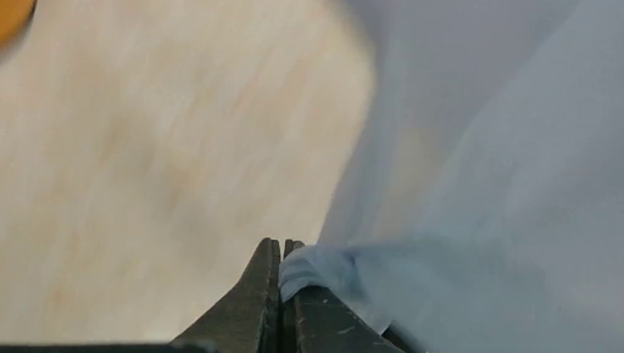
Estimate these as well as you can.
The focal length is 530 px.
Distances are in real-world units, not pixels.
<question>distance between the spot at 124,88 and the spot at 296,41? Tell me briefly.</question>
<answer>About 24.9 cm, straight-line.</answer>
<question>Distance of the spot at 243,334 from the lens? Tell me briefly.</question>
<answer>8.4 cm from the camera.</answer>
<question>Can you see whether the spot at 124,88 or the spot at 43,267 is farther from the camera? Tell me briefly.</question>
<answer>The spot at 124,88.</answer>
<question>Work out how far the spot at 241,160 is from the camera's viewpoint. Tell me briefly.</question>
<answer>It's roughly 54.7 cm from the lens.</answer>
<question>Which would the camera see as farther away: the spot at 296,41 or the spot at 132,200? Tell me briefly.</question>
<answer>The spot at 296,41, I'd say.</answer>
